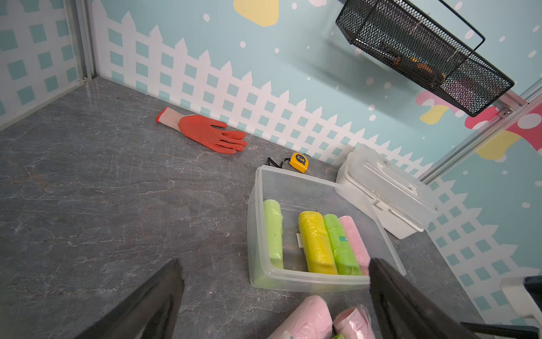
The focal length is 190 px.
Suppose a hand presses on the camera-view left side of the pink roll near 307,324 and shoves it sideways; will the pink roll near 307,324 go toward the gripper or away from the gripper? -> Away from the gripper.
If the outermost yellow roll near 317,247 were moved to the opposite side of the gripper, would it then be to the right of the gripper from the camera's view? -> No.
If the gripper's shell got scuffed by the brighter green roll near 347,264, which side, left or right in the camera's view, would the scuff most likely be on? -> Right.
